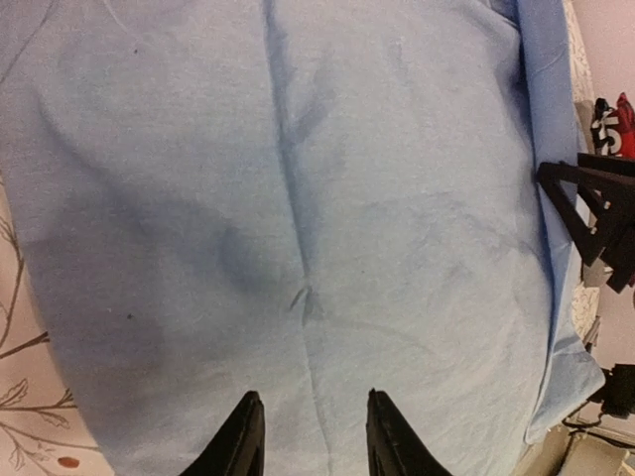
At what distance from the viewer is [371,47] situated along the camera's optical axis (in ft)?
0.468

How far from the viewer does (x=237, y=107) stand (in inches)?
4.38

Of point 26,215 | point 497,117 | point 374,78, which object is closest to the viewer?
point 26,215

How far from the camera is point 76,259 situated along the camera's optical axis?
0.085m

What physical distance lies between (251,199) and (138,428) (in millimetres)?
93

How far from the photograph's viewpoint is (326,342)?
0.137m

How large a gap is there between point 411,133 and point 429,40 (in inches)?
2.48

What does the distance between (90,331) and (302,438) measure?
100mm

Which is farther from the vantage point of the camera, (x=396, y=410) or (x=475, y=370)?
(x=475, y=370)

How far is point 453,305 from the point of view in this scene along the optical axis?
18.5cm

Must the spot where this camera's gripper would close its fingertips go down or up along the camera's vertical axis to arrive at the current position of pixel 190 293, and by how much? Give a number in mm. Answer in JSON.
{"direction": "up", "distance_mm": 32}

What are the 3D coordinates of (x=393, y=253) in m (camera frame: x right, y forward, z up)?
(0.037, 0.155, -0.009)

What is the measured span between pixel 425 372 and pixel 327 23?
18.7 cm

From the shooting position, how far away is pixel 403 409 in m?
0.169

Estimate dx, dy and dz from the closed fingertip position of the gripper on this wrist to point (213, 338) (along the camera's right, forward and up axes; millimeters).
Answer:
(-36, 17, 15)

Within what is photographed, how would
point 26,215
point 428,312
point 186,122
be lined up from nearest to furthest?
point 26,215, point 186,122, point 428,312

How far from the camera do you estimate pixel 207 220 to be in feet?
0.355

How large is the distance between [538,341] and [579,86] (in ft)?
1.392

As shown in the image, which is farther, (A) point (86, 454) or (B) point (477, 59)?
(B) point (477, 59)

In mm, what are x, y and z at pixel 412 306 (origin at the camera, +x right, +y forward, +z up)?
(50, 165, -37)

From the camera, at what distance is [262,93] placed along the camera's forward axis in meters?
0.116

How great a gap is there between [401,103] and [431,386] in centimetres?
16.0

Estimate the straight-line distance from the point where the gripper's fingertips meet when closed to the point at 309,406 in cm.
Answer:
4.7

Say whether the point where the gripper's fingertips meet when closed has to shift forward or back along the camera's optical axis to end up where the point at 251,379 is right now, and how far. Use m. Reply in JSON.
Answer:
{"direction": "forward", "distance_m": 0.025}

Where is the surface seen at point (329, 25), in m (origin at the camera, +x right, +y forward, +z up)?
(0.007, 0.130, 0.092)

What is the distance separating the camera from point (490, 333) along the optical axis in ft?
0.680

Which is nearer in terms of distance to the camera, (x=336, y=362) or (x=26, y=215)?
(x=26, y=215)
